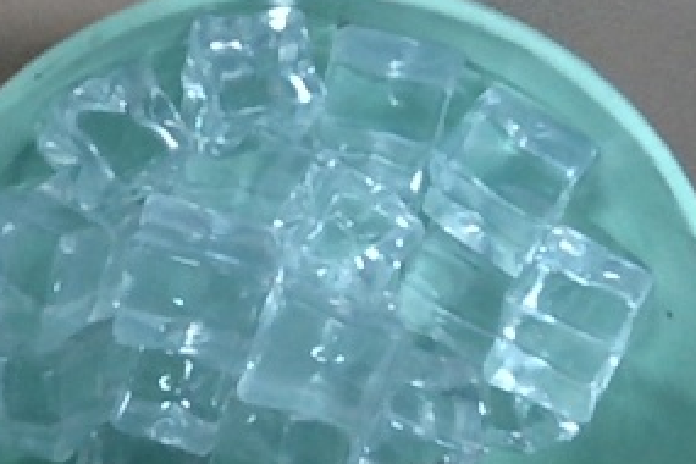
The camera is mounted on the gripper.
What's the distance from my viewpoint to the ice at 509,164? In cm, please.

~16.0 cm

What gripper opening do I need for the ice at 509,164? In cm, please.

~2.3 cm

